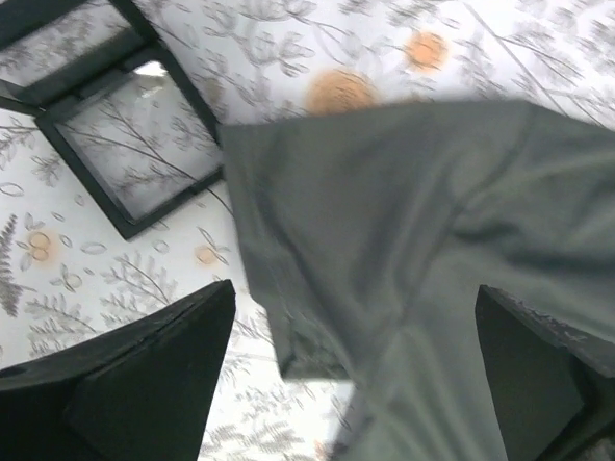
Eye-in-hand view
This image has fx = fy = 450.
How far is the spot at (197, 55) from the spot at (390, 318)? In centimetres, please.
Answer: approx. 16.9 centimetres
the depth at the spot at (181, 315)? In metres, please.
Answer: approx. 0.115 metres
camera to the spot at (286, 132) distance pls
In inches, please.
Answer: approx. 9.1 inches
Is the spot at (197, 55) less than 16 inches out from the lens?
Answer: yes
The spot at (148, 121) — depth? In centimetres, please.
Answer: approx. 22.9 centimetres
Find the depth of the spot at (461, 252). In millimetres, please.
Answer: approx. 244 millimetres
